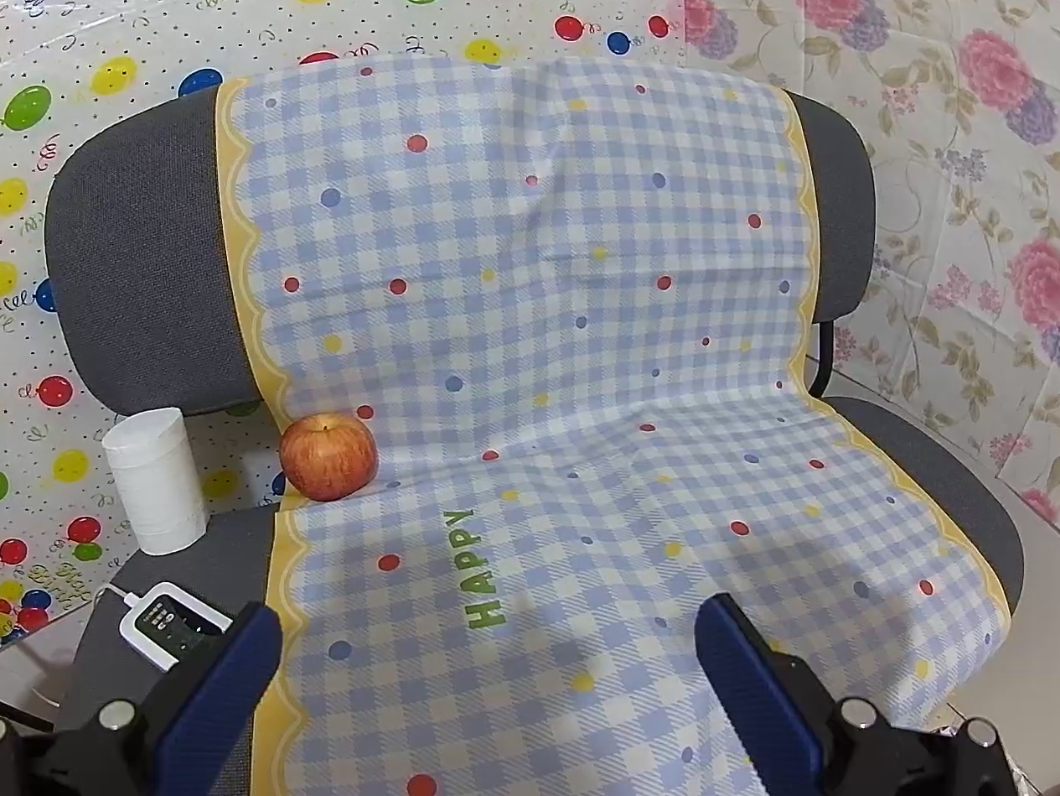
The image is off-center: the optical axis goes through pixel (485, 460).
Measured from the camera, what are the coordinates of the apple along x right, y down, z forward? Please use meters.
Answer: (-0.127, -0.009, 0.399)
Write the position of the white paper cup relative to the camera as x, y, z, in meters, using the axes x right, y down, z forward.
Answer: (-0.260, -0.012, 0.331)
